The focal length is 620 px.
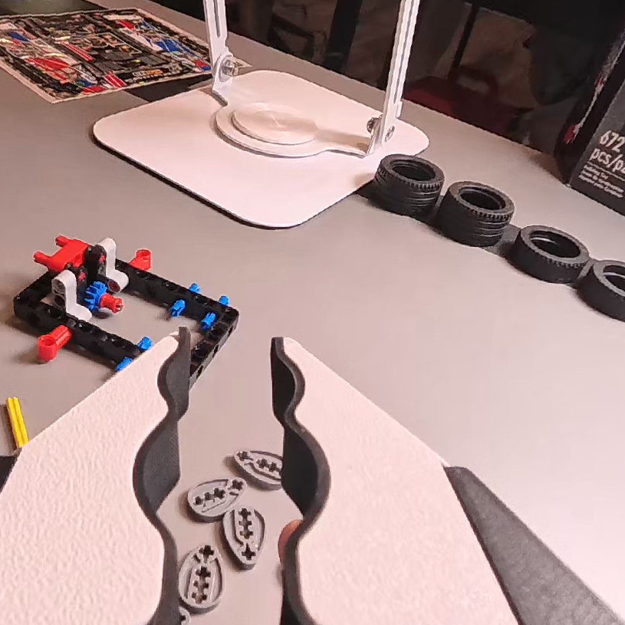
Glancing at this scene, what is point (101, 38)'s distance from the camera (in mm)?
564

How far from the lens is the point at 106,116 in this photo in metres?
0.435

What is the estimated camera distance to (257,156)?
0.437m

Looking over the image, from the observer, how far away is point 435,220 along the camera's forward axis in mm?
426

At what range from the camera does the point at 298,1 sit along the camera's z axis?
264.9cm

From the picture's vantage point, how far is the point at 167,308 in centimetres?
29.5

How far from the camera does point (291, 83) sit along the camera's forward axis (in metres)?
0.556

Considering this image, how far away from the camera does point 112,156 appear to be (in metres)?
0.402

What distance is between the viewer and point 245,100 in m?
0.499
